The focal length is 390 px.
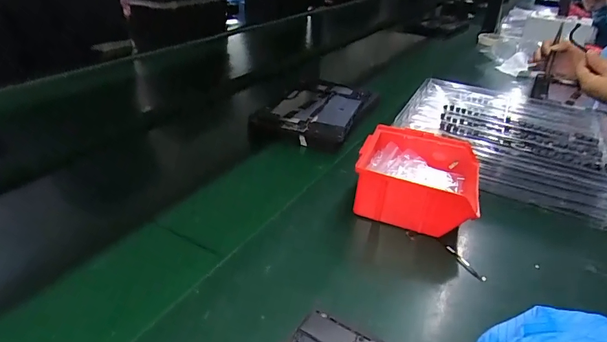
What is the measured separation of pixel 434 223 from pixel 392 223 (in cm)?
4.6

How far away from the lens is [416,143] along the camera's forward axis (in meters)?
0.506

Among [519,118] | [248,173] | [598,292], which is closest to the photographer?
[598,292]

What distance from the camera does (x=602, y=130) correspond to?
0.567 metres

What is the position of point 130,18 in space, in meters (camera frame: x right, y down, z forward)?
(-0.462, -0.407, 1.048)

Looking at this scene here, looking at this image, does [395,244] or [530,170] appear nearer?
[395,244]

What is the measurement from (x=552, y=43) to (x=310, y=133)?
607mm

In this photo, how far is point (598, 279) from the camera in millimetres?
386

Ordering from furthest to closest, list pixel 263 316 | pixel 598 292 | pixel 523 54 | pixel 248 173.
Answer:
pixel 523 54 > pixel 248 173 > pixel 598 292 > pixel 263 316

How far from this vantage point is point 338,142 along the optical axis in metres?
0.594

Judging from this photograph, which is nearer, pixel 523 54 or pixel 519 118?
pixel 519 118

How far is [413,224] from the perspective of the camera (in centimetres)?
43.3

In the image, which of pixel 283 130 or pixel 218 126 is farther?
pixel 218 126

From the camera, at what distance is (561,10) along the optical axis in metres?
1.333

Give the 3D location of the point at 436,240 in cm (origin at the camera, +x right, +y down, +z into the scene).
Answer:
(14.5, 7.6, 42.9)

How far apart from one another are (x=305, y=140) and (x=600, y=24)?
4.501ft

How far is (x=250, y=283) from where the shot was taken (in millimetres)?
368

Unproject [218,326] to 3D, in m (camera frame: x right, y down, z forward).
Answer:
(-0.070, 0.128, 0.323)

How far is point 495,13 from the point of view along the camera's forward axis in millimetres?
1616

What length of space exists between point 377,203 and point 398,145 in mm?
109

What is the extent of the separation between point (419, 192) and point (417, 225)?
0.152 ft

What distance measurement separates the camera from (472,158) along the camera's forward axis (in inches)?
19.22

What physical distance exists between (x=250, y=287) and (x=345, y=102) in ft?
1.414
